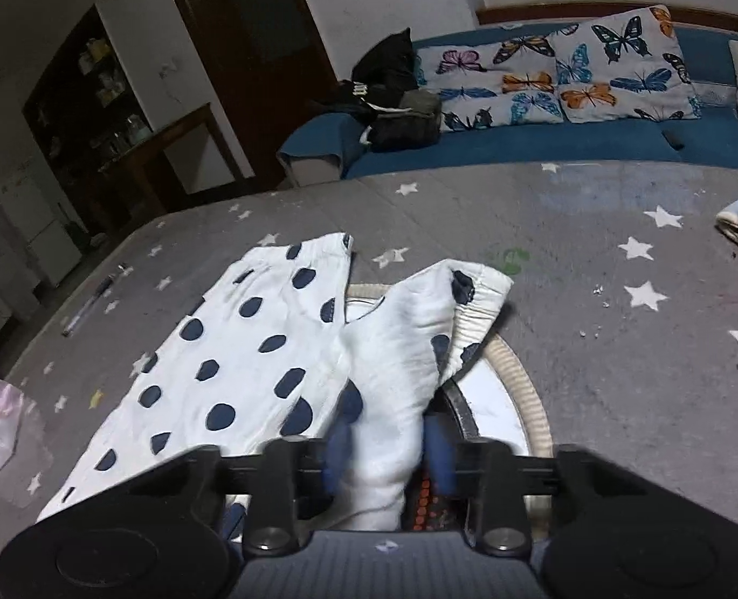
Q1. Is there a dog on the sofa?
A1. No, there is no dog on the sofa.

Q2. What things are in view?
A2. A white cloth with dark spots, a round plate-like object under it, a pen, a sofa with butterfly-patterned cushions, some dark items on the sofa, and a wooden door are in view.

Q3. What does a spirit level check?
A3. A spirit level checks whether a surface is truly horizontal or vertical.

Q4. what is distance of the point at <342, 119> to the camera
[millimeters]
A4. 1345

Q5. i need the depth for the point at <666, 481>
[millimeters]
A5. 115

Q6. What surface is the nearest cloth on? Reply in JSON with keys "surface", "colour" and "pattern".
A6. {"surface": "covered table", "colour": "grey", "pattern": "stars"}

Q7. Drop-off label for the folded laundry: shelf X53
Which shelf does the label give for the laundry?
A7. Shelf X53

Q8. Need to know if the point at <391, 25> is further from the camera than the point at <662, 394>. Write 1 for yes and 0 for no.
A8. 1

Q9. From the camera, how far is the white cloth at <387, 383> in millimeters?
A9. 153

